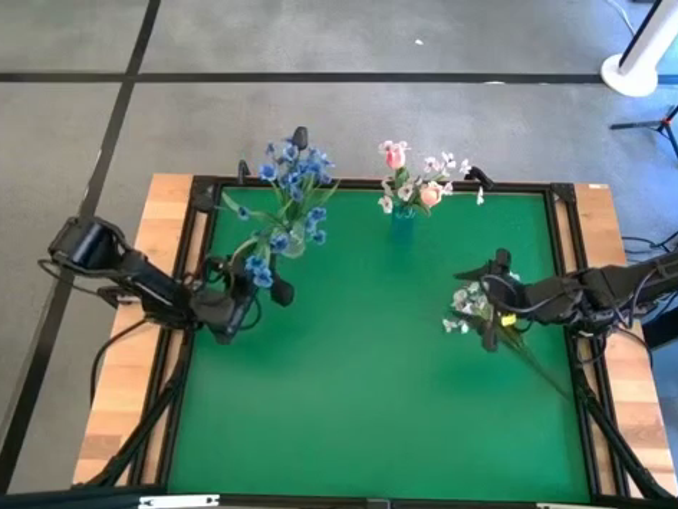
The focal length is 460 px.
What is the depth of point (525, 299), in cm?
76.4
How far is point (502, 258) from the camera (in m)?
0.800
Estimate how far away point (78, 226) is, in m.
0.696
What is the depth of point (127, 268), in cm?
72.3
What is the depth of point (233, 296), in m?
0.883
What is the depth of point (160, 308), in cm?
89.5
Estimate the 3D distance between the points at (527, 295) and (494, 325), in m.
0.078
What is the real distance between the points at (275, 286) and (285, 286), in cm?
1.9
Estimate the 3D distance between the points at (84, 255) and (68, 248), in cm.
2.4
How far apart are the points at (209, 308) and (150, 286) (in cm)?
10.1
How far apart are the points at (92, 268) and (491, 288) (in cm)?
63.8
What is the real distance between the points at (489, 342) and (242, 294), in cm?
46.7
